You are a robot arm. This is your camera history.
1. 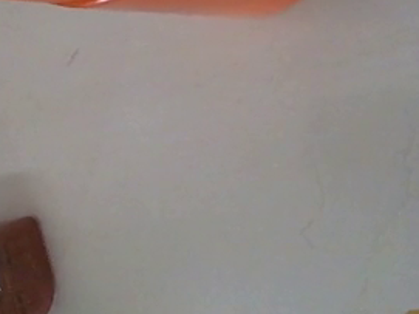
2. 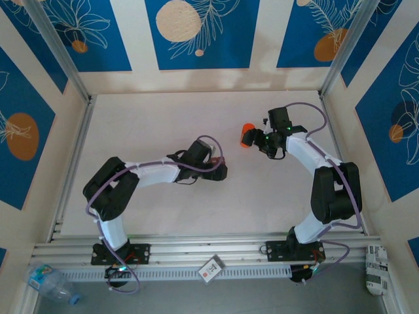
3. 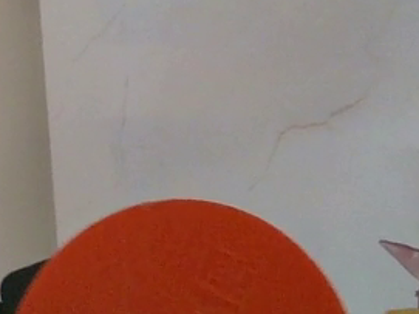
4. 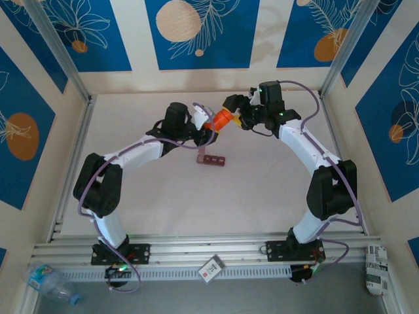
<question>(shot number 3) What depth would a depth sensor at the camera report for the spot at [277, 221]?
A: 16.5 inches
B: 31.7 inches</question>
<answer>A</answer>
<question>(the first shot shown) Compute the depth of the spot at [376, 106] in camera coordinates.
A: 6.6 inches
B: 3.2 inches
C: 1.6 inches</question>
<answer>A</answer>
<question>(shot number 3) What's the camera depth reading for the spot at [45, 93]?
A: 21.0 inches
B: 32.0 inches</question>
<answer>B</answer>
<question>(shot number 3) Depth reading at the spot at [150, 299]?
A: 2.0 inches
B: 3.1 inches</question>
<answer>B</answer>
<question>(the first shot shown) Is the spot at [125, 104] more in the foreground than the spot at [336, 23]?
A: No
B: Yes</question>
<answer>A</answer>
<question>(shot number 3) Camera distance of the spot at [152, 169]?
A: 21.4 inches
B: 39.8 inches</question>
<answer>A</answer>
